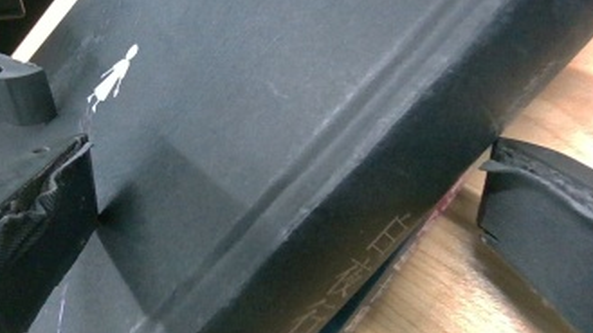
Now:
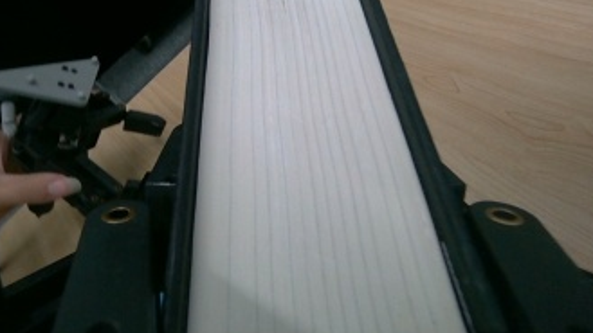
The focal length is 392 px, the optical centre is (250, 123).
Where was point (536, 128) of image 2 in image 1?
out of view
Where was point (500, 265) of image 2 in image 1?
on the gripper
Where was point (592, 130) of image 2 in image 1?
out of view
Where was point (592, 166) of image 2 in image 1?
out of view
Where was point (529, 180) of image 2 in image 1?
out of view
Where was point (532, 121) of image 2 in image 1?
out of view
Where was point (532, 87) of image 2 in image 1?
out of view
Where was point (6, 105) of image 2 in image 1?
moved
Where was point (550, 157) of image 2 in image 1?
out of view
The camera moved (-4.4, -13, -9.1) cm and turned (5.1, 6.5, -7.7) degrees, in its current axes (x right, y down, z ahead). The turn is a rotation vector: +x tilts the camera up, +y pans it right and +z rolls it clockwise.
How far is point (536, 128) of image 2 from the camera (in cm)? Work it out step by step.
Match in image 1: out of view, so can't triangulate
Depth ≈ 27.6 cm
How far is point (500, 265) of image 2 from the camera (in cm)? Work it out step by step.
Match in image 1: it moves with the camera, so can't triangulate
Depth ≈ 5.9 cm
